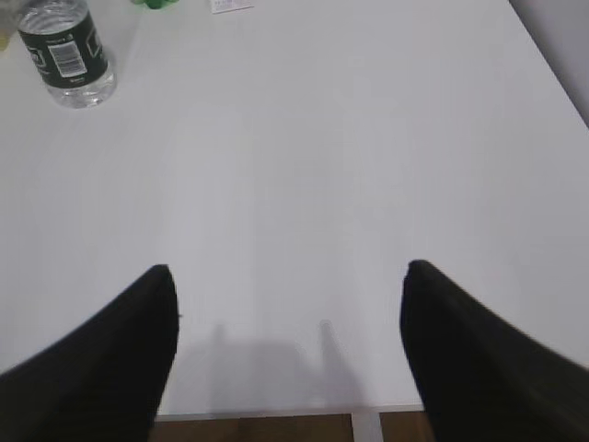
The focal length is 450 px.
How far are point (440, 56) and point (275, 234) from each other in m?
0.237

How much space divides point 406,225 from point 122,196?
211 millimetres

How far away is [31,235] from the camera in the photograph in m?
0.324

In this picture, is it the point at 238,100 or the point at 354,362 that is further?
the point at 238,100

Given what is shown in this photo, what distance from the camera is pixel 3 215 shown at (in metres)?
0.334

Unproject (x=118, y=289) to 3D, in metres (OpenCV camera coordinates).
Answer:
(-0.118, 0.056, 0.300)

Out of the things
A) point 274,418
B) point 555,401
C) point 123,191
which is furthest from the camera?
point 123,191

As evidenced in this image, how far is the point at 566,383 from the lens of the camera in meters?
0.067

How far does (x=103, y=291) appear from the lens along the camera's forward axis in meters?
0.299

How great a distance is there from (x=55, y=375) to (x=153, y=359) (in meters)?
0.031

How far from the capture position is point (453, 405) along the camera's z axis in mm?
89

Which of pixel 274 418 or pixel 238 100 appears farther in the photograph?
pixel 238 100

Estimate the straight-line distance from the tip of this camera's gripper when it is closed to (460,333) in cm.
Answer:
4.8

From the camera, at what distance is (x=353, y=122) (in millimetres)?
377

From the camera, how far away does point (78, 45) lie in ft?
1.190

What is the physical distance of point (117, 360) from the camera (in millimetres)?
84

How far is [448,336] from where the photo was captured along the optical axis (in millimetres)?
90

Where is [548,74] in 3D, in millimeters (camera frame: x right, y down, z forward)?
(223, -115, 404)

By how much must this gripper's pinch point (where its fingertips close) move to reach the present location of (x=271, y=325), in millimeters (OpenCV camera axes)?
(-15, 51, 163)

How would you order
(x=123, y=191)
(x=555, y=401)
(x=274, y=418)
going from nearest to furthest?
(x=555, y=401), (x=274, y=418), (x=123, y=191)

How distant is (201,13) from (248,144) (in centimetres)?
18.6

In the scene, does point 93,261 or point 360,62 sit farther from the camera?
point 360,62

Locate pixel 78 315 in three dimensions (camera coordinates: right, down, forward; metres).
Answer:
(-0.139, 0.071, 0.291)

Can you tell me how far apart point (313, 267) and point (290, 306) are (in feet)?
0.102

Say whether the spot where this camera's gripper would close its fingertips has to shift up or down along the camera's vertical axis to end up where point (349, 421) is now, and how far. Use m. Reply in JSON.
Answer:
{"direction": "down", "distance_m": 0.096}

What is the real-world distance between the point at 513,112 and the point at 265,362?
0.928 feet

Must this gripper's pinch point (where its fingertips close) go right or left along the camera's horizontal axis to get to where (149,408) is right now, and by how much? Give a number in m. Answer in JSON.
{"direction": "left", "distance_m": 0.031}
